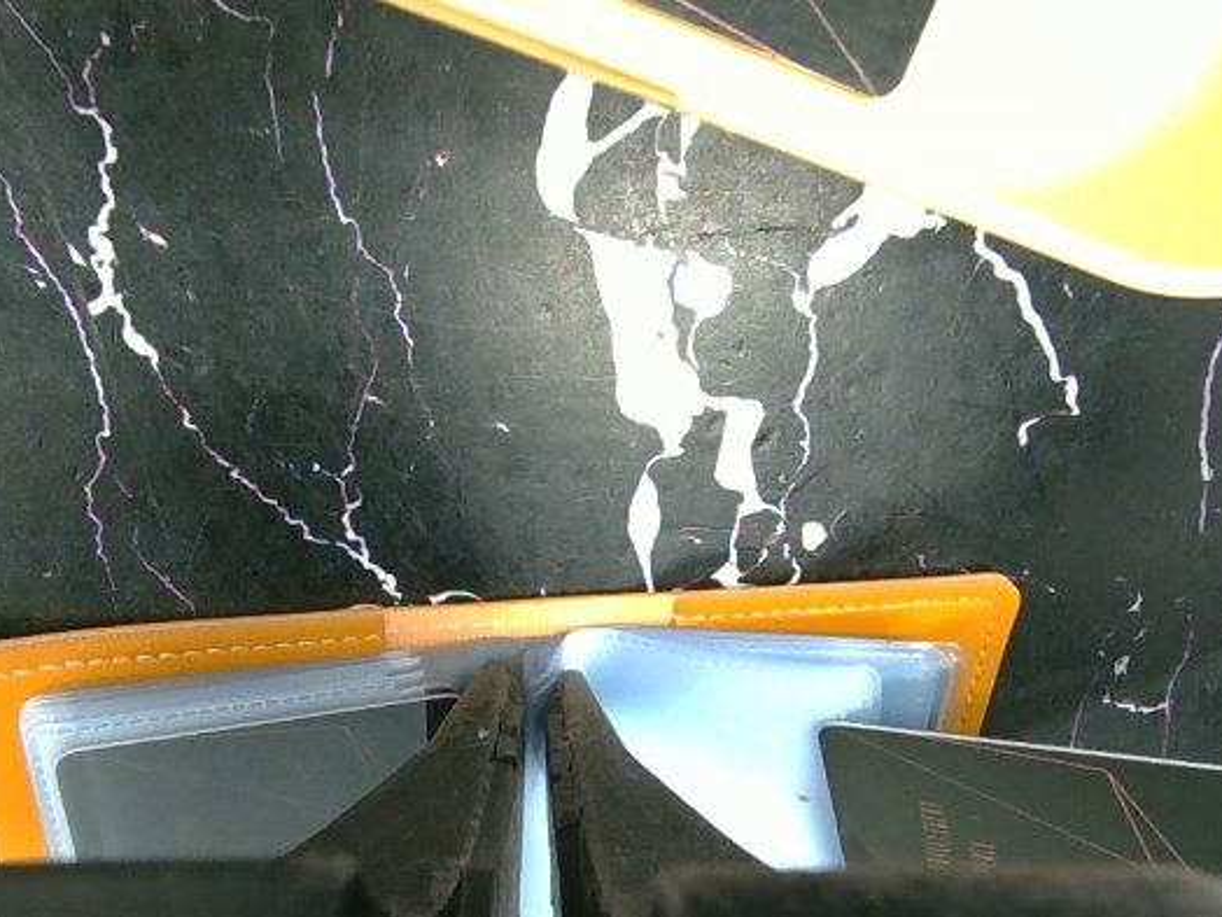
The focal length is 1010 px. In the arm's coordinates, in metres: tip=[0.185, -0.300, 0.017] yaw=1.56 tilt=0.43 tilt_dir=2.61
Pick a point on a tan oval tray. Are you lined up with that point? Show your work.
Tan oval tray: pixel (1073, 166)
Spot straight below the gripper: (527, 676)
Offset right in the image ≈ 0.063 m
Offset up in the image ≈ 0.073 m
Image right, in the arm's axes = (cos(yaw), sin(yaw)) = (cos(1.56), sin(1.56)) = (0.011, 1.000)
Image up, in the arm's axes = (-sin(yaw), cos(yaw)) = (-1.000, 0.011)
Move = offset right × image right + offset up × image up = 0.063 × (0.011, 1.000) + 0.073 × (-1.000, 0.011) = (-0.072, 0.064) m
New position = tip + move = (0.185, -0.300) + (-0.072, 0.064) = (0.113, -0.236) m
Distance to move = √((-0.072)² + 0.064²) = 0.096 m
Lined up (within 0.02 m)? 0.096 ≥ 0.02, so no
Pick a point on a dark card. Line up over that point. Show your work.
Dark card: pixel (208, 794)
Spot straight below the gripper: (527, 676)
Offset right in the image ≈ -0.048 m
Offset up in the image ≈ -0.010 m
Image right, in the arm's axes = (cos(yaw), sin(yaw)) = (cos(1.56), sin(1.56)) = (0.011, 1.000)
Image up, in the arm's axes = (-sin(yaw), cos(yaw)) = (-1.000, 0.011)
Move = offset right × image right + offset up × image up = -0.048 × (0.011, 1.000) + (-0.010) × (-1.000, 0.011) = (0.009, -0.048) m
New position = tip + move = (0.185, -0.300) + (0.009, -0.048) = (0.194, -0.348) m
Distance to move = √(0.009² + (-0.048)²) = 0.049 m
Lined up already (within 0.02 m)? 0.049 ≥ 0.02, so no
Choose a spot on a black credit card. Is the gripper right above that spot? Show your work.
Black credit card: pixel (1048, 806)
Spot straight below the gripper: (527, 676)
Offset right in the image ≈ 0.062 m
Offset up in the image ≈ -0.003 m
Image right, in the arm's axes = (cos(yaw), sin(yaw)) = (cos(1.56), sin(1.56)) = (0.011, 1.000)
Image up, in the arm's axes = (-sin(yaw), cos(yaw)) = (-1.000, 0.011)
Move = offset right × image right + offset up × image up = 0.062 × (0.011, 1.000) + (-0.003) × (-1.000, 0.011) = (0.004, 0.062) m
New position = tip + move = (0.185, -0.300) + (0.004, 0.062) = (0.189, -0.238) m
Distance to move = √(0.004² + 0.062²) = 0.062 m
Lined up (within 0.02 m)? 0.062 ≥ 0.02, so no
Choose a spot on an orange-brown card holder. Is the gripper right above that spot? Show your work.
Orange-brown card holder: pixel (162, 649)
Spot straight below the gripper: (527, 676)
Offset right in the image ≈ -0.050 m
Offset up in the image ≈ 0.013 m
Image right, in the arm's axes = (cos(yaw), sin(yaw)) = (cos(1.56), sin(1.56)) = (0.011, 1.000)
Image up, in the arm's axes = (-sin(yaw), cos(yaw)) = (-1.000, 0.011)
Move = offset right × image right + offset up × image up = -0.050 × (0.011, 1.000) + 0.013 × (-1.000, 0.011) = (-0.014, -0.050) m
New position = tip + move = (0.185, -0.300) + (-0.014, -0.050) = (0.171, -0.350) m
Distance to move = √((-0.014)² + (-0.050)²) = 0.052 m
Lined up (within 0.02 m)? 0.052 ≥ 0.02, so no
